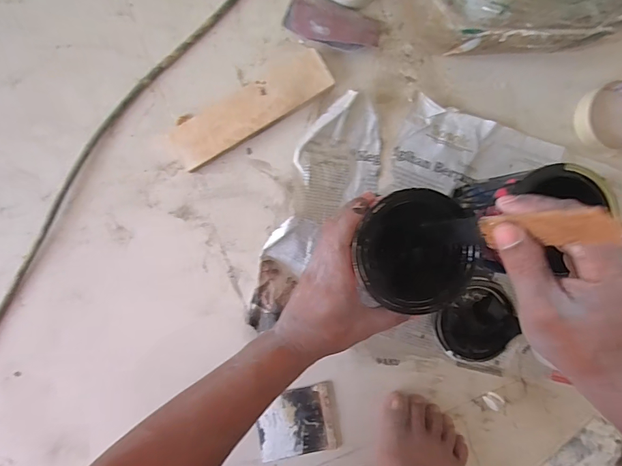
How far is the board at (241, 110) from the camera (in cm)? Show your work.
Edges: (174, 153), (326, 64)
Real size: about 19.6 cm
Size in pixels = sqrt((326 - 174)^2 + (153 - 64)^2) = 176 px
Focal length: about 390 px
Depth = focal length * real size / size in pixels = 390 * 19.6 / 176 = 43.4 cm
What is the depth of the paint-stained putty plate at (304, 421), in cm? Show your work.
Edges: (257, 429), (338, 413)
Real size: about 9.7 cm
Size in pixels = sqrt((338 - 257)^2 + (429 - 413)^2) = 83 px
Depth = focal length * real size / size in pixels = 390 * 9.7 / 83 = 45.6 cm
